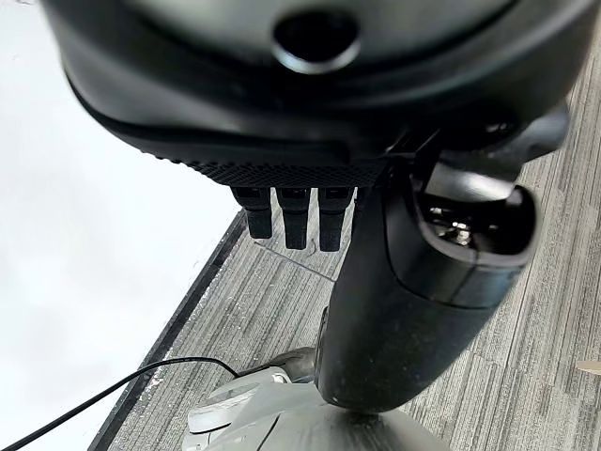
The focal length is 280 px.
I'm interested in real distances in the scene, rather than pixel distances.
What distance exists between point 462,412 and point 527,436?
14.8 cm

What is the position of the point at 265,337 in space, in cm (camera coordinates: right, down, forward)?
(-9.8, 20.3, 57.1)

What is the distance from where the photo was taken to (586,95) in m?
0.85

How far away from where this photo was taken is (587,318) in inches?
25.81

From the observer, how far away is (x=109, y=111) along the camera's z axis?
5.3 centimetres

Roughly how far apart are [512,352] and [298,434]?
672 millimetres

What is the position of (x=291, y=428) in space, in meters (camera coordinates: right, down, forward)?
(-0.011, 0.092, 0.136)

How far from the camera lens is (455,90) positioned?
4.6cm

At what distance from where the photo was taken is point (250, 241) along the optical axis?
0.61 metres

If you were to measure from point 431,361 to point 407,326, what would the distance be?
1.6cm

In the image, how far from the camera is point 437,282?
0.186 ft

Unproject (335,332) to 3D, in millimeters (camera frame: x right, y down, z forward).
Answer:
(7, 29, 87)

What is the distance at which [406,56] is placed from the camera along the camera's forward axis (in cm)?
4.2

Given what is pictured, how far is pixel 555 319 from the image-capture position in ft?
2.11

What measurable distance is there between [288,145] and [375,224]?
2.5cm

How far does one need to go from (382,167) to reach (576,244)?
903 millimetres

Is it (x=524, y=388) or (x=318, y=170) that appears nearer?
(x=318, y=170)

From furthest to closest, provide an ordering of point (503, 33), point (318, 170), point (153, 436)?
point (153, 436), point (318, 170), point (503, 33)

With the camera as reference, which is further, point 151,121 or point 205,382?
point 205,382

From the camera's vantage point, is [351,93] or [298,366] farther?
[298,366]

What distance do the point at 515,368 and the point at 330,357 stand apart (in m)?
0.71

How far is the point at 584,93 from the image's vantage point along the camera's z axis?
0.85 metres

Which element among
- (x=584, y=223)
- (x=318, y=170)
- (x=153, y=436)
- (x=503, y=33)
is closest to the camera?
(x=503, y=33)
